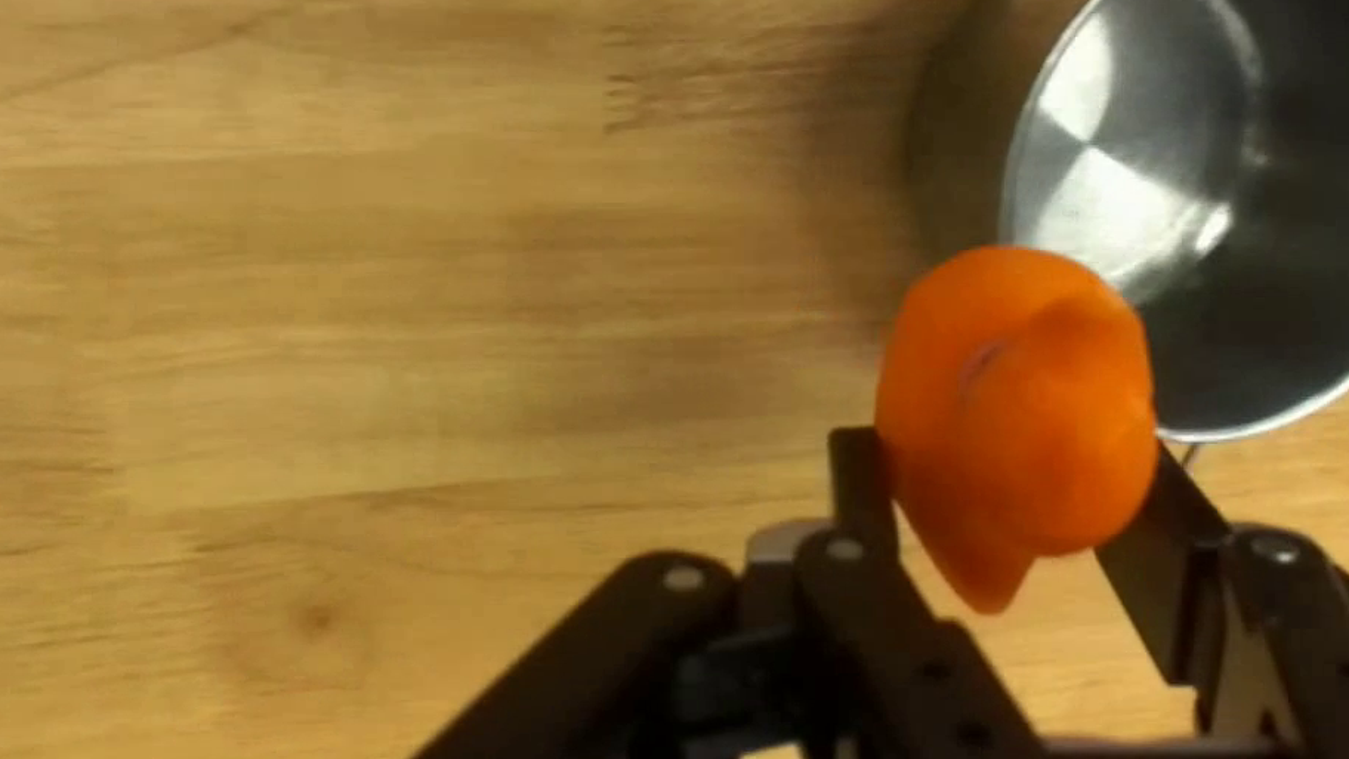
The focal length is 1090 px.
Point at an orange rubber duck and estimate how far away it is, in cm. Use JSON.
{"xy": [1018, 437], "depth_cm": 13.6}
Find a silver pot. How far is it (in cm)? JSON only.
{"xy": [1201, 111], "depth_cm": 24.3}
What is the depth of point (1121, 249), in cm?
25.4
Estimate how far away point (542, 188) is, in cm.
23.5
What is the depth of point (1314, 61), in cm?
21.8
